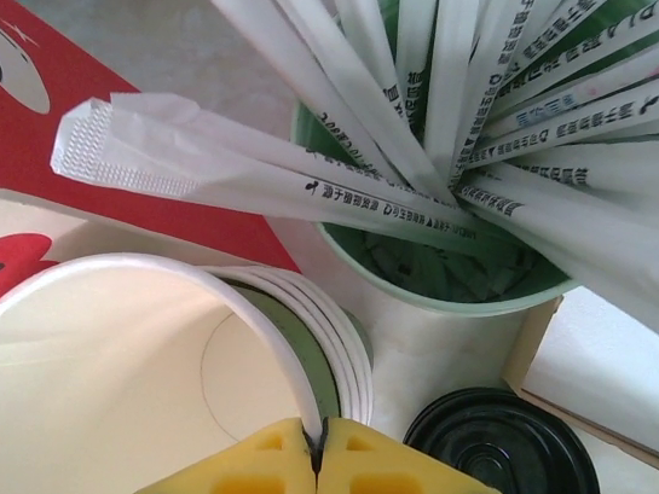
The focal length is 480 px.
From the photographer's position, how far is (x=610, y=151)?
122 mm

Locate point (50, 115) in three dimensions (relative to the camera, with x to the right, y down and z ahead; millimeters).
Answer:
(-72, -34, 121)

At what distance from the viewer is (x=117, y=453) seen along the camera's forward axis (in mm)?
135

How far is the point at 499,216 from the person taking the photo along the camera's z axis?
0.160 metres

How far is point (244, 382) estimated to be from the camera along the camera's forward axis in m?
0.175

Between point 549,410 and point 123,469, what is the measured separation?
0.185m

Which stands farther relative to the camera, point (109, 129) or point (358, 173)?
point (358, 173)

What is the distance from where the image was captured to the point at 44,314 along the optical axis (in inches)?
4.03

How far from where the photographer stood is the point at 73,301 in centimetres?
10.4

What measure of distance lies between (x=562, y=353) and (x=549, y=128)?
12.9 cm

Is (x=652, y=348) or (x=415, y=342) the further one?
(x=415, y=342)

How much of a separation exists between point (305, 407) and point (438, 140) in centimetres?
12.6

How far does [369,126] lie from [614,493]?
0.237 metres

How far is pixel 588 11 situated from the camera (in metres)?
0.130

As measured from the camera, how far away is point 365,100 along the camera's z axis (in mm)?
145

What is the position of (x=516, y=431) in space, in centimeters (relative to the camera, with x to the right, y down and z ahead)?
(9.5, 9.4, 23.8)

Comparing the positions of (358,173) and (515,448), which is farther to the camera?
(515,448)
